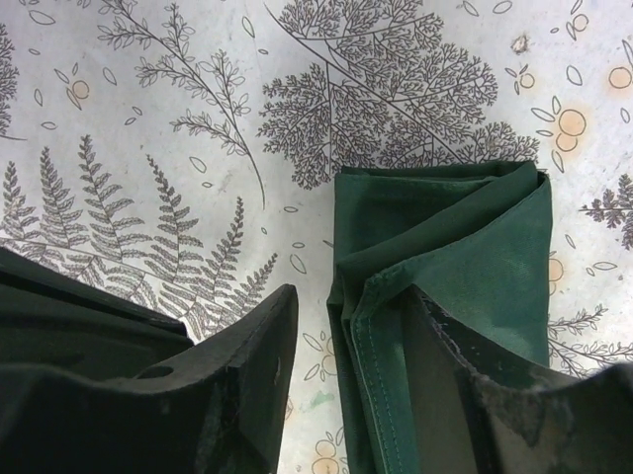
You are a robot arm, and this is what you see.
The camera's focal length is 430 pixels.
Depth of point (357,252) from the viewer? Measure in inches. 6.6in from the camera.
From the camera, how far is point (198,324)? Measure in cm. 19.6cm or so.
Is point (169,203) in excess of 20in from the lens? No.
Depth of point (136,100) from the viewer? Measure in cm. Roughly 18.6cm from the viewpoint.
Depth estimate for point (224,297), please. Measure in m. Point (224,297) sits about 0.192m away.
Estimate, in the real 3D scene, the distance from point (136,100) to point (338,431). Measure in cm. roughly 17.0cm
